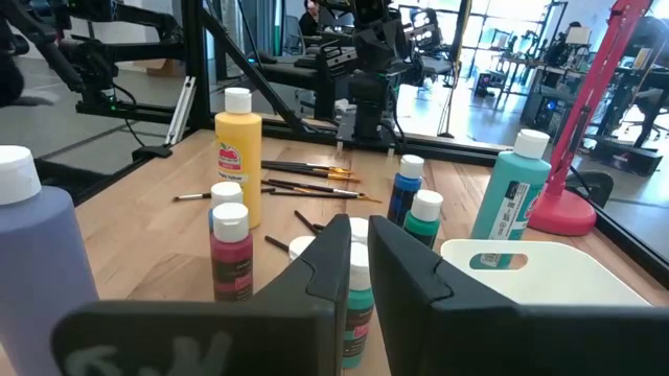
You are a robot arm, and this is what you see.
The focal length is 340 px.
Right now, the white cap at pixel (19, 179) is 17.8 centimeters from the gripper tips.
The yellow bottle at pixel (237, 121) lies roughly 27.9 centimeters from the fingertips.
Only counting the approach direction, the white bin at pixel (562, 277) is forward of the fingertip plane by 16.7 centimeters.
